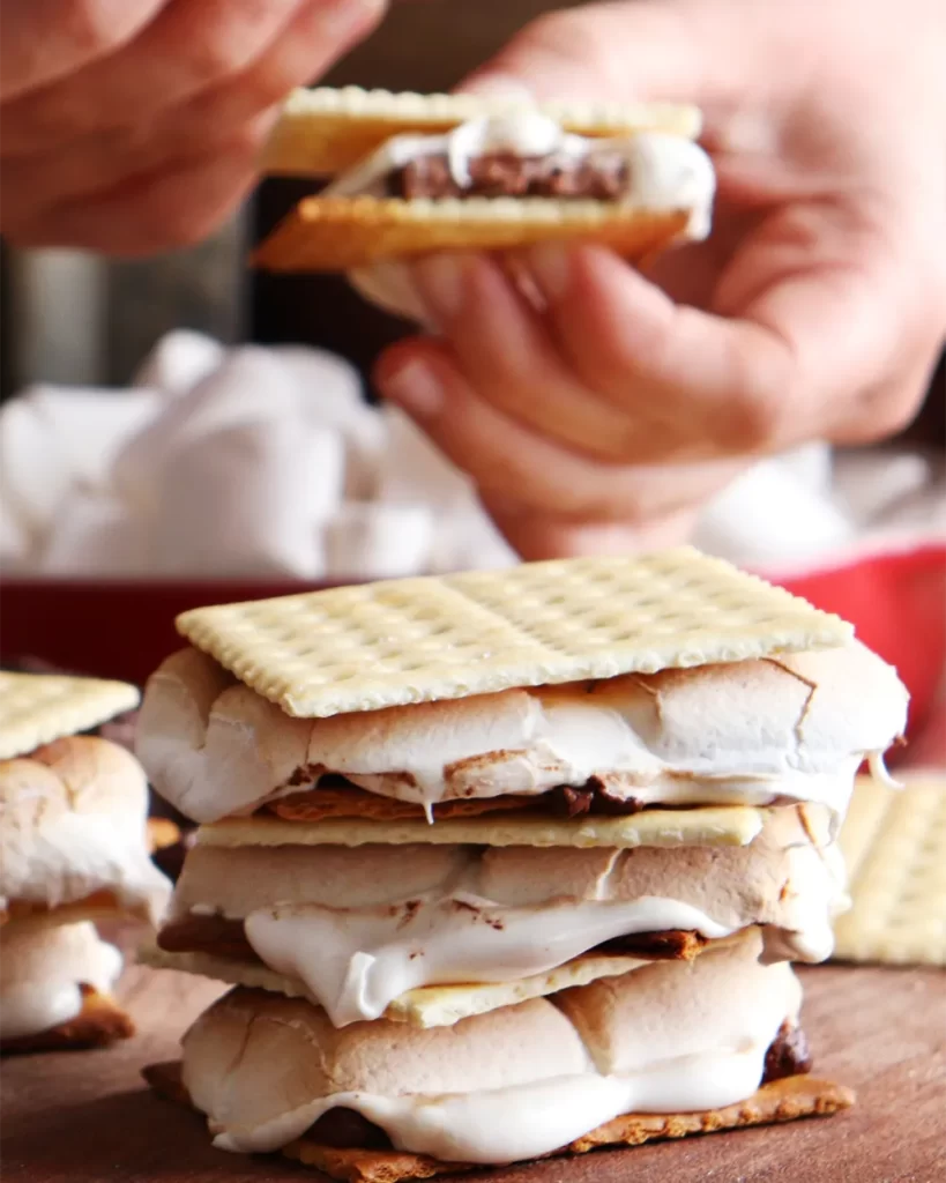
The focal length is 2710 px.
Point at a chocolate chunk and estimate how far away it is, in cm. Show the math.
Location: (515, 177)
Opposite edges: (388, 179), (627, 177)
Size in the image = √((627 - 388)² + (179 - 177)²) = 239 px
Actual size ≈ 3.3 cm
Distance from the camera = focal length · actual size / size in the image = 2710 · 3.3 / 239 = 37.4 cm
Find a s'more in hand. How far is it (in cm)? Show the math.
Location: (481, 180)
Opposite edges: (267, 169), (710, 169)
Size in the image = 710 - 267 = 443 px
Actual size ≈ 6.2 cm
Distance from the camera = focal length · actual size / size in the image = 2710 · 6.2 / 443 = 37.9 cm
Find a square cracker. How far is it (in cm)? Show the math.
Location: (504, 632)
Opposite edges: (196, 646), (844, 623)
Size in the image = √((844 - 196)² + (646 - 623)²) = 648 px
Actual size ≈ 6.7 cm
Distance from the camera = focal length · actual size / size in the image = 2710 · 6.7 / 648 = 28.0 cm
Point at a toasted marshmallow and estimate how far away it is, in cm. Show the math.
Location: (539, 737)
Opposite edges: (138, 749), (900, 726)
Size in the image = √((900 - 138)² + (749 - 726)²) = 762 px
Actual size ≈ 7.6 cm
Distance from the camera = focal length · actual size / size in the image = 2710 · 7.6 / 762 = 27.0 cm
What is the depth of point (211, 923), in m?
0.29
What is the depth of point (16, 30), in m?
0.36
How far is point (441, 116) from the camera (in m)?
0.37
